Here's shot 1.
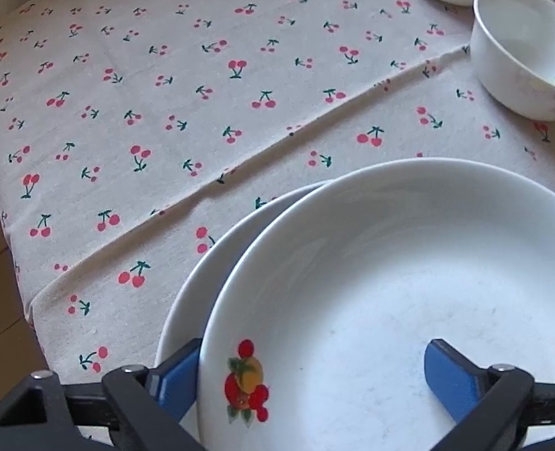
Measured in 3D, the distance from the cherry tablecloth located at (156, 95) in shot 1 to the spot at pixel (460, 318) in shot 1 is 0.22 m.
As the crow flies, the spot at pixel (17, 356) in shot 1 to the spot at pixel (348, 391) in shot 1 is 0.86 m.
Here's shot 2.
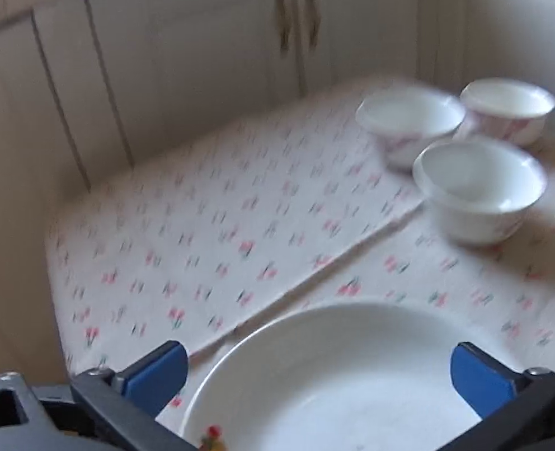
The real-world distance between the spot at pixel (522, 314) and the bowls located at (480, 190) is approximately 0.14 m.
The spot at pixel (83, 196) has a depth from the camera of 0.49 m.
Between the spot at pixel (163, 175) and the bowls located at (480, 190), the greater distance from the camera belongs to the spot at pixel (163, 175).
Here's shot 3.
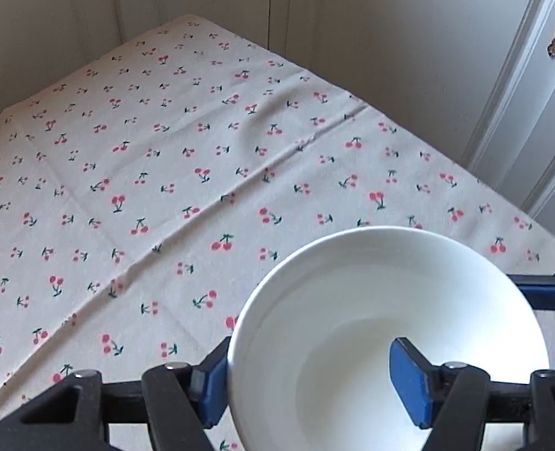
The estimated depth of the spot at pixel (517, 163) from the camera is 0.68 m.
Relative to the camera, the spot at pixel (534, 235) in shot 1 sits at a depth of 0.15 m.
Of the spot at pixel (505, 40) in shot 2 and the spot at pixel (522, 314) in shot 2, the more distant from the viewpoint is the spot at pixel (505, 40) in shot 2.
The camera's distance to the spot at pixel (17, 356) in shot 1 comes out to 0.74 m.
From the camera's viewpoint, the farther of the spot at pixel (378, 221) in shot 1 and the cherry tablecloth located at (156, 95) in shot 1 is the cherry tablecloth located at (156, 95) in shot 1.
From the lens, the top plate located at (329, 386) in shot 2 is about 0.23 m away.
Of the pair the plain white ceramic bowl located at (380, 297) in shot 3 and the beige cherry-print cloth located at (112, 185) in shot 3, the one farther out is the beige cherry-print cloth.
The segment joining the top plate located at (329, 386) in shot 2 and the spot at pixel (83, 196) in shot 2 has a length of 0.40 m.
